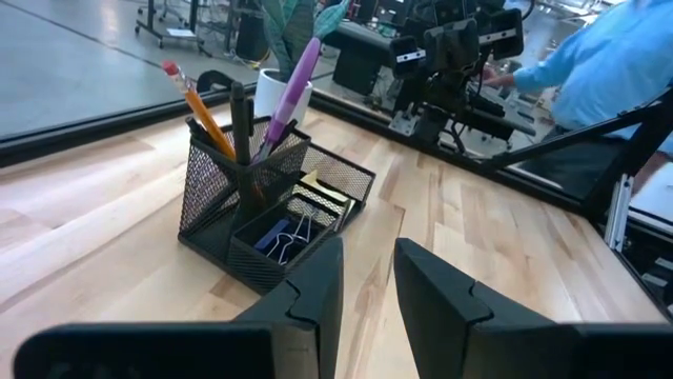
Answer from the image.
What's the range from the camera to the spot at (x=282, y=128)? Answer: 11.8 inches
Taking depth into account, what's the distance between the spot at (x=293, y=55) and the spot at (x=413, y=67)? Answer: 8.0 inches
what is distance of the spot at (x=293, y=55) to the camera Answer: 22.8 inches
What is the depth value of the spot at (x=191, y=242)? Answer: 11.5 inches
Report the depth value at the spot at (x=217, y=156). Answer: 9.9 inches
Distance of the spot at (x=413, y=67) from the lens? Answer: 21.0 inches
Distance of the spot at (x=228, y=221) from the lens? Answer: 12.1 inches
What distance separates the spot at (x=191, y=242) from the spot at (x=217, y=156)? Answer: 3.5 inches
